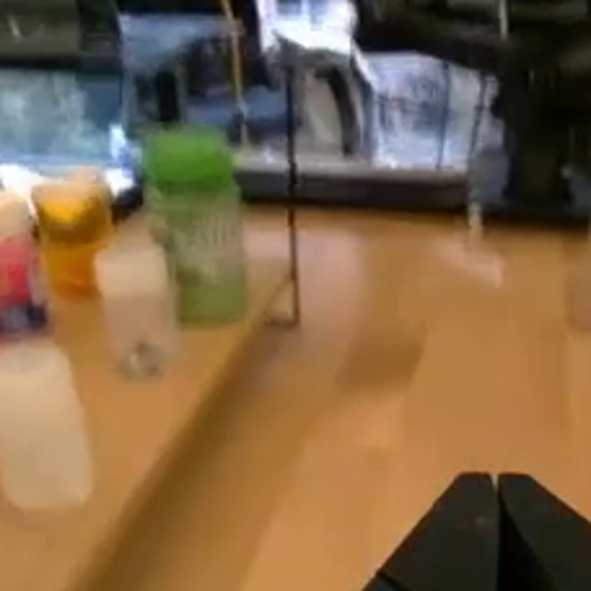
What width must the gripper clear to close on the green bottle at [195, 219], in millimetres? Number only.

48

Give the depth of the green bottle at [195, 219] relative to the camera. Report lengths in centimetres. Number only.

45.5

